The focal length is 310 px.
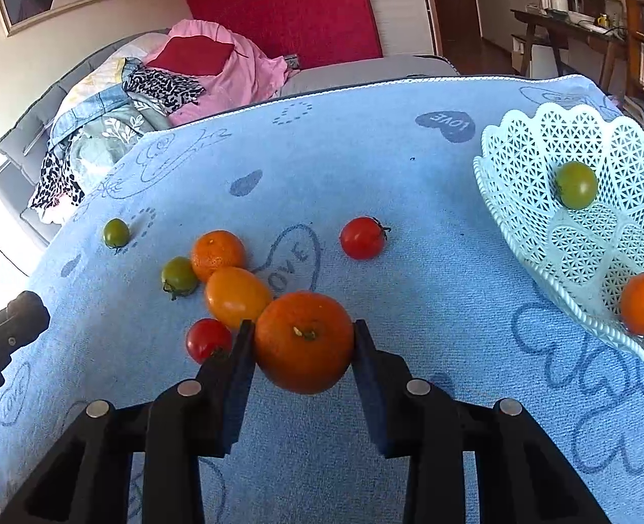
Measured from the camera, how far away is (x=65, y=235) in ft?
1.08

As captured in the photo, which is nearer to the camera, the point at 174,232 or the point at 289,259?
the point at 289,259

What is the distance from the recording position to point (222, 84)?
1.27m

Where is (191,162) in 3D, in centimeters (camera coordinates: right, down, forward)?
(-16.0, -12.3, 35.1)

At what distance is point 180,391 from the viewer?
7.4 cm

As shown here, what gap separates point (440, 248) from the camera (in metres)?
0.19

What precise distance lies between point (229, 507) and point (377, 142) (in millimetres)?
313

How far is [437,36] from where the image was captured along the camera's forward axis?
242.0cm

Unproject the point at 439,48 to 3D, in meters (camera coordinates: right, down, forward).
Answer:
(1.258, -2.170, 2.513)

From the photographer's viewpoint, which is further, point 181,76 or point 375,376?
point 181,76

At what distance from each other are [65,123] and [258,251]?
1.20 m

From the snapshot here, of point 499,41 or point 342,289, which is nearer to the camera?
point 342,289

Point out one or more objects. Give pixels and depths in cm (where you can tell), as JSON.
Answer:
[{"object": "green tomato", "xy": [577, 185]}, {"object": "yellow-orange tomato", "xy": [236, 297], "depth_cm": 16.8}, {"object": "pale lattice basket", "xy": [610, 243]}]

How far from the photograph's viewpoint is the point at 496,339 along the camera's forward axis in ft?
0.47

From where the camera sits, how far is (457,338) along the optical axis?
5.98 inches

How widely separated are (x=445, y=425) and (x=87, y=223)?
1.458 feet

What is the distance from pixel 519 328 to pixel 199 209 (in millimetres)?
278

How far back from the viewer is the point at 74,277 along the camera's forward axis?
0.26m
